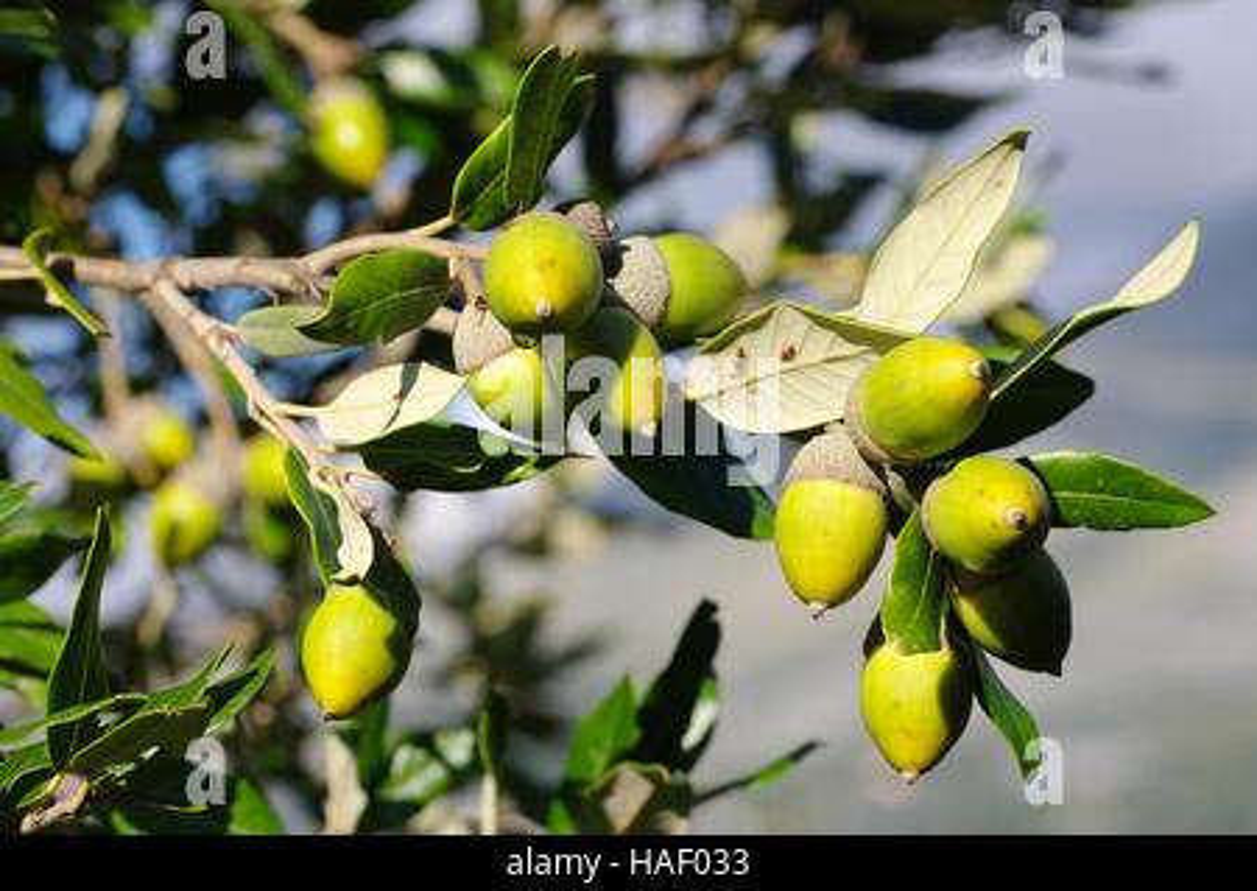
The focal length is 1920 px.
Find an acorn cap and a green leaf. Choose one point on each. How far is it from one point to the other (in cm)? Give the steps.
Acorn cap: pixel (641, 277), depth: about 26.0 cm
Green leaf: pixel (82, 654), depth: about 26.1 cm
Gap across the image: about 9.2 cm
Depth gap = 26.1 - 26.0 = 0.1 cm
Straight-line distance = sqrt(gap across the image^2 + depth gap^2) = sqrt(9.2^2 + 0.1^2) = 9.2 cm
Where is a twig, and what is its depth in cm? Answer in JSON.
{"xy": [250, 386], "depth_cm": 27.0}
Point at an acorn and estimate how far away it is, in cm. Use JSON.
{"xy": [831, 523], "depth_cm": 24.5}
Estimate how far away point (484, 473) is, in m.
0.28
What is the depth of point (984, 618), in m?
0.25
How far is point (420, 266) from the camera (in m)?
0.25
